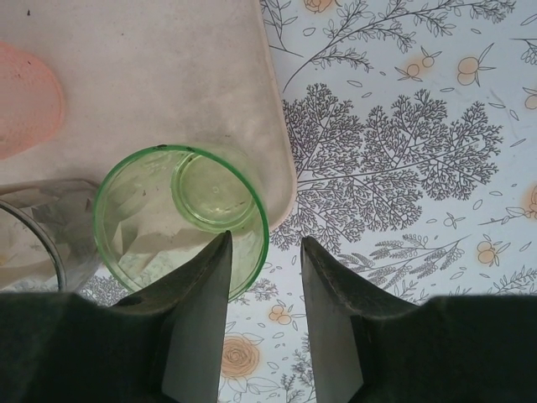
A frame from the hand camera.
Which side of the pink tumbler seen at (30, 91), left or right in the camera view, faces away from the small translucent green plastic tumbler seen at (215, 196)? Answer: Left.
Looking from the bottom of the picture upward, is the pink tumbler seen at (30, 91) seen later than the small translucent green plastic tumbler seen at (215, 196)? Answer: Yes.
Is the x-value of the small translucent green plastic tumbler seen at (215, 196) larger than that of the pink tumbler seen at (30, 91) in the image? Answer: Yes.
